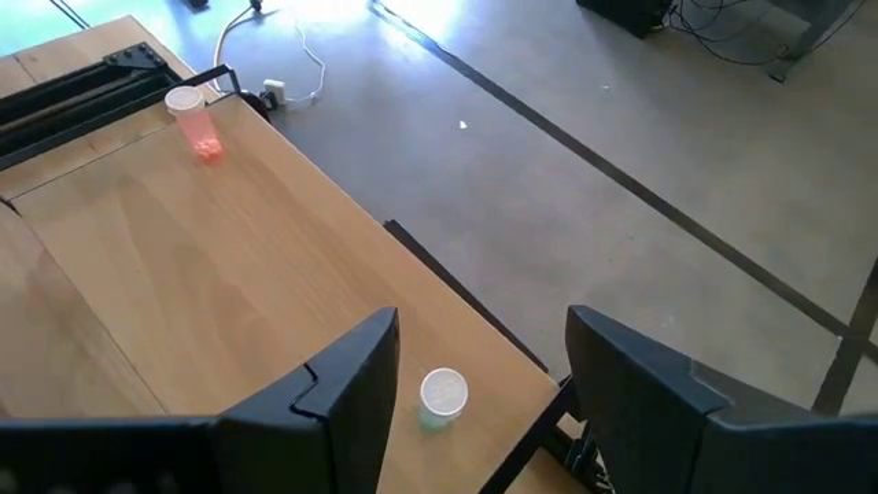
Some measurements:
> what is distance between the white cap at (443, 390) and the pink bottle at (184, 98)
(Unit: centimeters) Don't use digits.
Twenty-nine centimetres
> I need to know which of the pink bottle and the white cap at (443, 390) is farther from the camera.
The pink bottle
